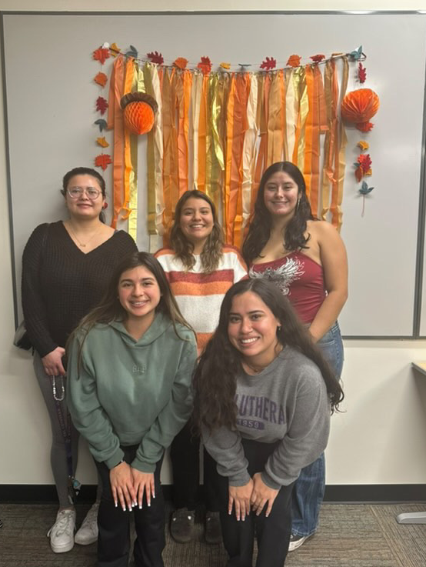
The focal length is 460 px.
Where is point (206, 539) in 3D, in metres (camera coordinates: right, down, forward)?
(-0.03, 1.11, 1.97)

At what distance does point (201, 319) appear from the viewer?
1.87 metres

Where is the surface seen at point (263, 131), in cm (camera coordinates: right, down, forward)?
(23, -69, 208)

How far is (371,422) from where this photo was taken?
88.8 inches

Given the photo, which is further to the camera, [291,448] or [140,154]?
[140,154]

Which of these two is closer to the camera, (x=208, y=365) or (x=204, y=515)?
(x=208, y=365)

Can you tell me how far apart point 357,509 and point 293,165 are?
1675 millimetres

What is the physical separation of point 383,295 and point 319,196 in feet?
1.84

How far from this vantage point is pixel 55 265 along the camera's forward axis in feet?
6.41

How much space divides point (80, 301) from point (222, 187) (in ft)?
2.67

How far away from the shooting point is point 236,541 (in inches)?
63.7

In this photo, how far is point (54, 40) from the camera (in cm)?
203

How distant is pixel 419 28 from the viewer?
6.63ft

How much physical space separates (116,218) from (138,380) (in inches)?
32.8

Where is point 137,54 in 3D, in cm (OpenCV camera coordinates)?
(-34, -102, 204)

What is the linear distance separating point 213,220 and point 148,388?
0.73 meters

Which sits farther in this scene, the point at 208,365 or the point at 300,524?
the point at 300,524

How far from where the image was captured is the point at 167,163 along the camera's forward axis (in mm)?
2107

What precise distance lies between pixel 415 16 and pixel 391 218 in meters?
0.88

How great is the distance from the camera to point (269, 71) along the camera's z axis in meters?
2.05

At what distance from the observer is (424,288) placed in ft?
7.07
